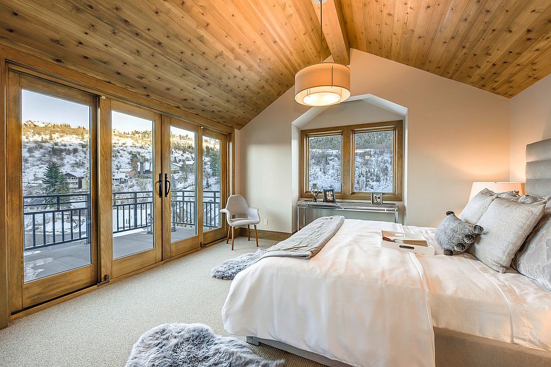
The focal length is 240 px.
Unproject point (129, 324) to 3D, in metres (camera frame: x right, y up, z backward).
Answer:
(-1.19, -1.15, -1.94)

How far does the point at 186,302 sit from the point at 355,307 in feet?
5.53

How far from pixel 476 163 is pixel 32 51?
5.06 metres

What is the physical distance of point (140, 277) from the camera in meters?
2.90

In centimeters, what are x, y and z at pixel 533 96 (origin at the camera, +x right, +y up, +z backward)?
(278, 94, -258)

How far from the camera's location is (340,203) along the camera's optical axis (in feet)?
13.9

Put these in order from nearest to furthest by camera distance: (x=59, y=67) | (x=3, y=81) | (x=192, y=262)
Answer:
(x=3, y=81) < (x=59, y=67) < (x=192, y=262)

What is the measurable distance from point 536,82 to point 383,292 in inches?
118

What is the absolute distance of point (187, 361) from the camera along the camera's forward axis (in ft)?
4.87

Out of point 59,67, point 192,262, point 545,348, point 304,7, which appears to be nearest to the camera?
point 545,348

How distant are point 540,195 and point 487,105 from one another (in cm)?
177

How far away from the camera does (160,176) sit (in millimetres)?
3342

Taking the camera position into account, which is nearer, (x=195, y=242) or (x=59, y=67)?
(x=59, y=67)

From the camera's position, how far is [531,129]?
102 inches

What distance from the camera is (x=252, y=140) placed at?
4.88 m

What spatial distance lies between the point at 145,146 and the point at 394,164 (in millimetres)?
4019

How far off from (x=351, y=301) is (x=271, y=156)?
3.60 metres

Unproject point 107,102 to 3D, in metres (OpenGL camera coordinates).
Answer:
(-1.88, 0.91, -2.67)

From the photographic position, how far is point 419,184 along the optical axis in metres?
3.59

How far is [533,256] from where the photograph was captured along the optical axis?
4.29 ft

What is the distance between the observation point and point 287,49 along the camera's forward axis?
11.3 ft

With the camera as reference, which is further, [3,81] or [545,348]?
[3,81]

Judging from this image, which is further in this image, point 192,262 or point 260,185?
point 260,185
